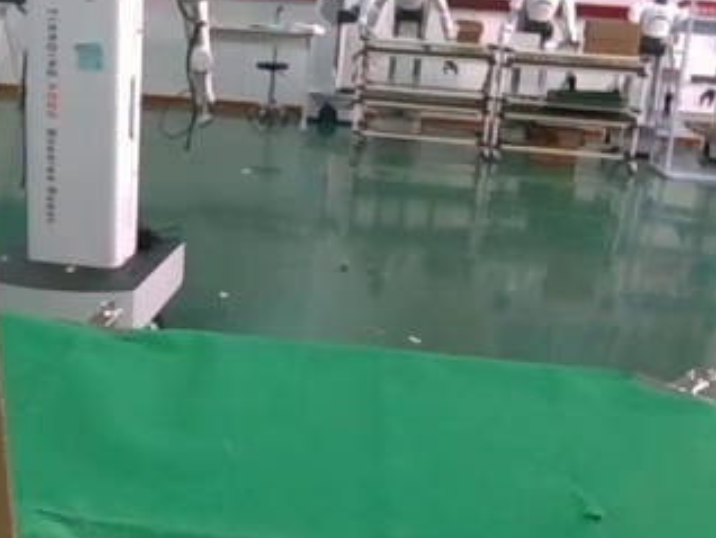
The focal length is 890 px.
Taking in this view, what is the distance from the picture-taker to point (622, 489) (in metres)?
0.63

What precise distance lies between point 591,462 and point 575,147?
18.980 ft

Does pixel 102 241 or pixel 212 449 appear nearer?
pixel 212 449

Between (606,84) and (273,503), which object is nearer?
(273,503)

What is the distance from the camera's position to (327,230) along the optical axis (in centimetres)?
415.8

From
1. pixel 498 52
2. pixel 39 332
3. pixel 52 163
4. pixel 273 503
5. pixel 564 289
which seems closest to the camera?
pixel 273 503

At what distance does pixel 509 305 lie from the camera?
11.478ft

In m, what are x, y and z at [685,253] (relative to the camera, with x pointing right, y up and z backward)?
(1.538, 0.071, -4.358)

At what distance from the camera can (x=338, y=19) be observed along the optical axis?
6361 millimetres

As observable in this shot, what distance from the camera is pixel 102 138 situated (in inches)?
92.05

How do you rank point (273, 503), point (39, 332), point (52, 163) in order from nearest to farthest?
point (273, 503)
point (39, 332)
point (52, 163)

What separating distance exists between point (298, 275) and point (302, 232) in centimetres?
56.0

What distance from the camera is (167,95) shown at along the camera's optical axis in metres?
5.89

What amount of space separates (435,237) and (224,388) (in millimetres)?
3572

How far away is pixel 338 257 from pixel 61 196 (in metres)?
1.61

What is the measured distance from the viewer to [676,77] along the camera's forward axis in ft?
19.50

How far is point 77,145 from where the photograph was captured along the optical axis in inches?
92.31

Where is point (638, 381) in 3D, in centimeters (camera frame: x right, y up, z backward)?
(24.8, -10.1, -81.5)

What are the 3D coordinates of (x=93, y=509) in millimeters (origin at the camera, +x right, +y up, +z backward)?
(-163, -149, -526)

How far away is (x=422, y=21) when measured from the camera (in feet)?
20.54

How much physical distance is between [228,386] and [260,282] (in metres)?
2.75

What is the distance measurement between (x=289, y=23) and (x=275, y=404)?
6120mm

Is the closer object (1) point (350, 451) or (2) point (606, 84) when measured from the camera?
(1) point (350, 451)
